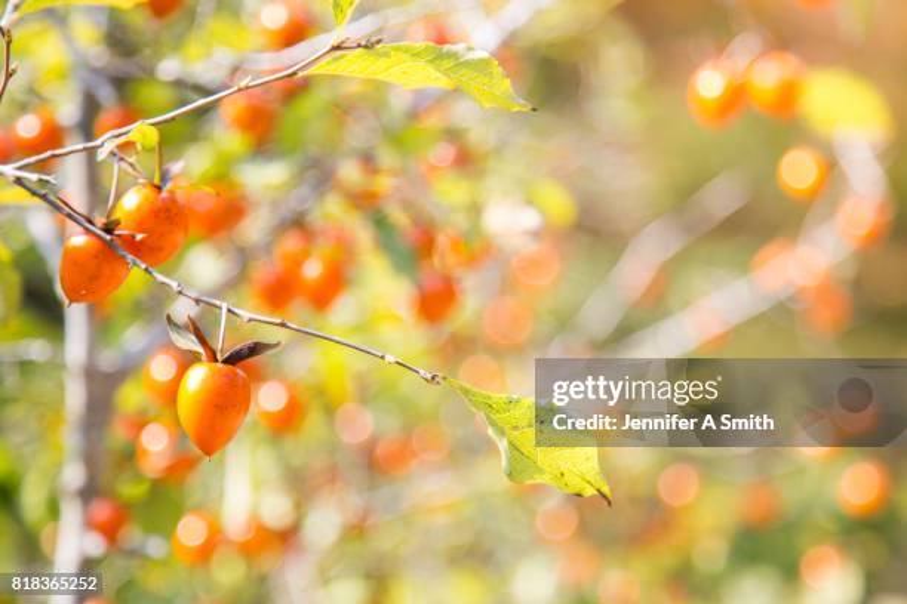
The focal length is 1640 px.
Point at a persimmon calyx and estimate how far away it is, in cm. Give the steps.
Pixel: (206, 350)
Opposite edges: (169, 333), (279, 345)
Size in pixels = sqrt((279 - 169)**2 + (345 - 333)**2) = 111 px
Actual size ~ 2.8 cm
Distance = focal length * actual size / size in pixels = 1640 * 2.8 / 111 = 41.4 cm
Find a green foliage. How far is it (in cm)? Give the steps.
Pixel: (430, 70)
Opposite edges: (314, 67), (528, 105)
Size in pixels = sqrt((528 - 314)**2 + (105 - 67)**2) = 217 px
Actual size ~ 5.5 cm
Distance = focal length * actual size / size in pixels = 1640 * 5.5 / 217 = 41.6 cm
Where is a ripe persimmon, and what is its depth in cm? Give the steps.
Pixel: (212, 388)
Opposite edges: (190, 317), (215, 452)
Size in pixels = sqrt((215 - 190)**2 + (452 - 317)**2) = 137 px
Actual size ~ 3.4 cm
Distance = focal length * actual size / size in pixels = 1640 * 3.4 / 137 = 40.7 cm
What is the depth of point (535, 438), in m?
0.419
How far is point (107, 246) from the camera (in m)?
0.413
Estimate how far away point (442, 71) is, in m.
0.418
